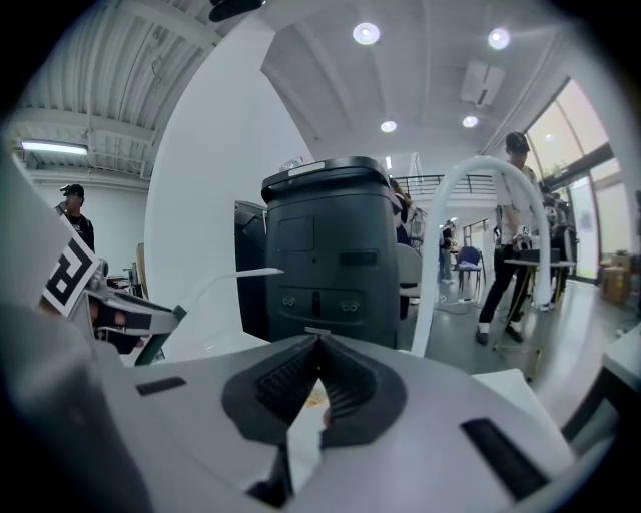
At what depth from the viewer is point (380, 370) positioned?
5.9 centimetres

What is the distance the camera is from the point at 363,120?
3967mm

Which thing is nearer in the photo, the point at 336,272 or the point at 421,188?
the point at 336,272

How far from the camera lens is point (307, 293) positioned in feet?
1.724

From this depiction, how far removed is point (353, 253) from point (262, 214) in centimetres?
68.6

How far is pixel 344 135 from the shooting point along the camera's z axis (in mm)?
4565

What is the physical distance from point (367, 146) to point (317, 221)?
5.864 meters

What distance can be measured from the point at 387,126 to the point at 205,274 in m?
5.945

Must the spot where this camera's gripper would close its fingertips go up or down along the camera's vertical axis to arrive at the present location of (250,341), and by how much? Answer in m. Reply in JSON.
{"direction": "down", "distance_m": 0.168}

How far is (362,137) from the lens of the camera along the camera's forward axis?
14.550ft

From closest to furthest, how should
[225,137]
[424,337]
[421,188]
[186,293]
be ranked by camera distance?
1. [424,337]
2. [186,293]
3. [225,137]
4. [421,188]

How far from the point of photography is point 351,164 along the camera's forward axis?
1.365 feet

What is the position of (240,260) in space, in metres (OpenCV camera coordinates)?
(-0.449, 0.009, 0.782)

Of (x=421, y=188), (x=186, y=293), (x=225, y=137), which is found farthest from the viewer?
(x=421, y=188)

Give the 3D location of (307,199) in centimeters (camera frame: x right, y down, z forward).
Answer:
(-4.9, -20.9, 51.8)

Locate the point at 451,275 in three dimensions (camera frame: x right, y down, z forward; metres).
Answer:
(3.069, 0.395, 2.938)

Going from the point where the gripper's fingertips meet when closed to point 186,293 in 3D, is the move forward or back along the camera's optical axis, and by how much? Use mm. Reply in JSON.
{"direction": "forward", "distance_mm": 195}

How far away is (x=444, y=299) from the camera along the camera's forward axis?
75.90 inches

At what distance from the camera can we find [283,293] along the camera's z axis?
1.859ft

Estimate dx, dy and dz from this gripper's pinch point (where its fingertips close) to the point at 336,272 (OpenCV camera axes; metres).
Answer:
(0.054, -0.008, 0.383)

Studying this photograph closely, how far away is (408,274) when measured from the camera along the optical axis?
0.927 m

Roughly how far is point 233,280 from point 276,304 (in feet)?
0.696

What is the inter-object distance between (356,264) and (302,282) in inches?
7.74

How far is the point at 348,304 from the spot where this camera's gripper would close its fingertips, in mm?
399

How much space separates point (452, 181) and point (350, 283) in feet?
1.311

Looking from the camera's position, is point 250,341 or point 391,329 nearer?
point 250,341
